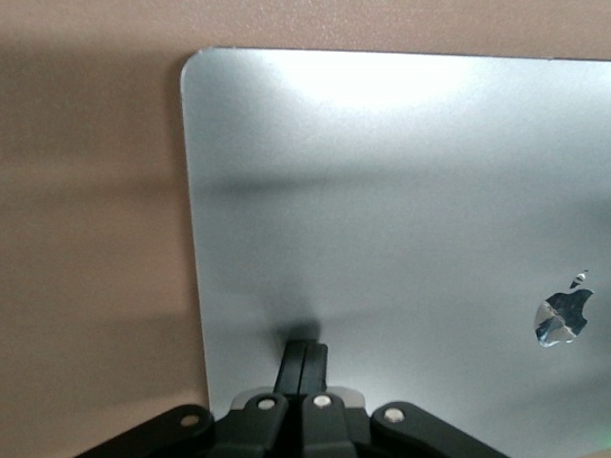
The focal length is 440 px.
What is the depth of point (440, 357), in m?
0.189
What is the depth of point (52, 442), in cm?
15.5
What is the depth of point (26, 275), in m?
0.133
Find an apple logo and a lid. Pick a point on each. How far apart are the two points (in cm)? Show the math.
Apple logo: at (563, 318), depth ≈ 20.3 cm
Lid: at (420, 189), depth ≈ 15.6 cm
Gap across the image ≈ 9.7 cm
Depth gap = 20.3 - 15.6 = 4.7 cm
Straight-line distance = sqrt(gap across the image^2 + depth gap^2) = sqrt(9.7^2 + 4.7^2) = 10.8 cm
